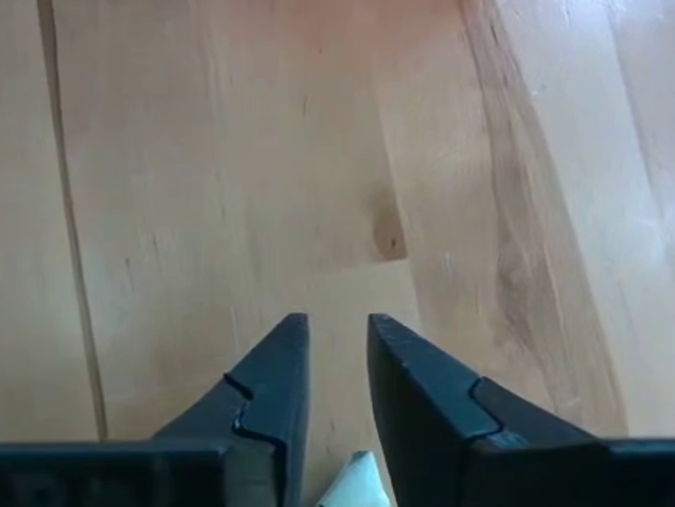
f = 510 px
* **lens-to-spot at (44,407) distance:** 115 mm
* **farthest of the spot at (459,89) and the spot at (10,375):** the spot at (459,89)
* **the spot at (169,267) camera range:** 127 mm
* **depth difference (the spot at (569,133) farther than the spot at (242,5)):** 24 mm
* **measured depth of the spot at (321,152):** 142 mm
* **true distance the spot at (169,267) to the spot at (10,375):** 44 mm
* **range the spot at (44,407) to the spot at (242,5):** 118 mm
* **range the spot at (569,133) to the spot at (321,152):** 82 mm
